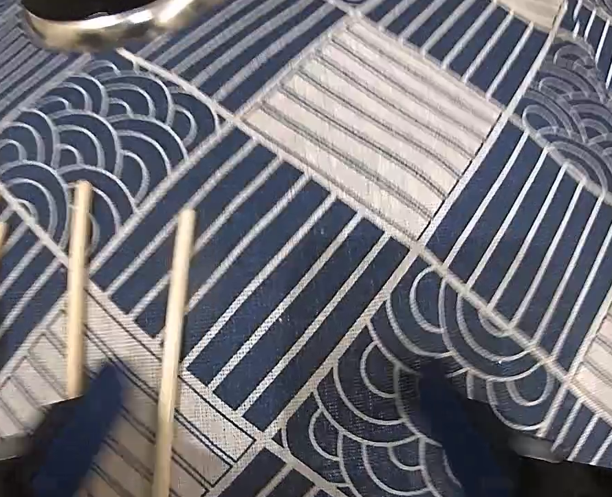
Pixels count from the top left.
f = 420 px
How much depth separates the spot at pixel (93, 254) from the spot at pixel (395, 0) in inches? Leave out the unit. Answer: 1.7
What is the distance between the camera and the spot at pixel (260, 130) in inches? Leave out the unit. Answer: 5.6
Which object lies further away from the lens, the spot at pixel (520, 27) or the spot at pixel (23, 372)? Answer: spot at pixel (520, 27)
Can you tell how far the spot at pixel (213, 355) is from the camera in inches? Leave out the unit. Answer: 4.7
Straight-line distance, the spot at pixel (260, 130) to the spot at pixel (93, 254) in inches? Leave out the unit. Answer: 2.8
